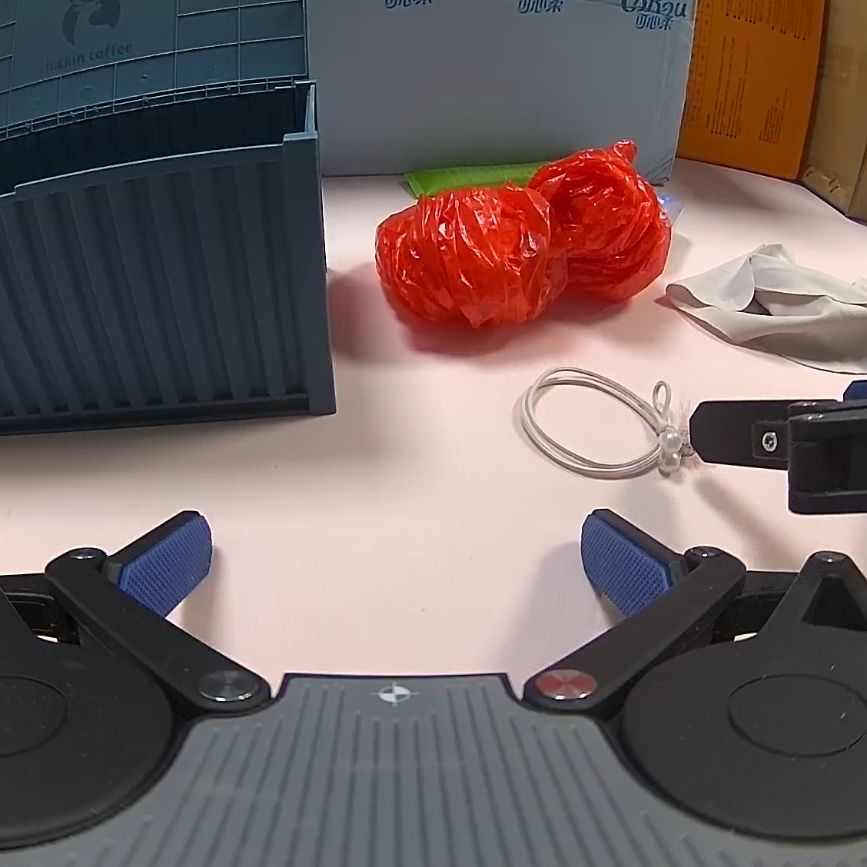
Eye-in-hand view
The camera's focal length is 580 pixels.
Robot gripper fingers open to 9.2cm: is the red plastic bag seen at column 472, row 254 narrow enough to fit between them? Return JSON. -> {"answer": true}
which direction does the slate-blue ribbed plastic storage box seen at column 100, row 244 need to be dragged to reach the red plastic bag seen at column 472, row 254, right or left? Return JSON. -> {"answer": "right"}
